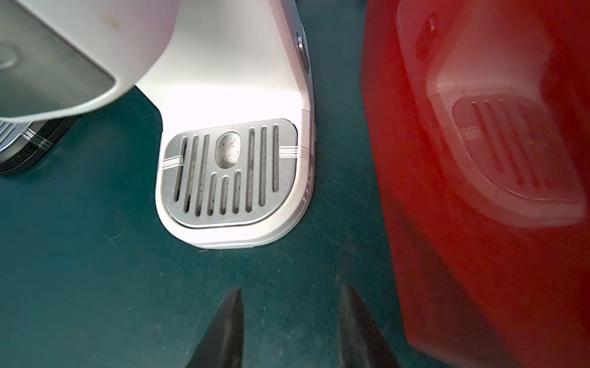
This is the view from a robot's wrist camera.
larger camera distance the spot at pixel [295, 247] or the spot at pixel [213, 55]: the spot at pixel [295, 247]
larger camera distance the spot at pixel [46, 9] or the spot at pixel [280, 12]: the spot at pixel [280, 12]
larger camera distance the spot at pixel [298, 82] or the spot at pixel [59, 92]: the spot at pixel [298, 82]
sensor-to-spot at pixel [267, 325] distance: 206 mm
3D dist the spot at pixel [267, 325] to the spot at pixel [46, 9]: 189 mm
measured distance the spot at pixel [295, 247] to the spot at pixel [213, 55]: 131 mm
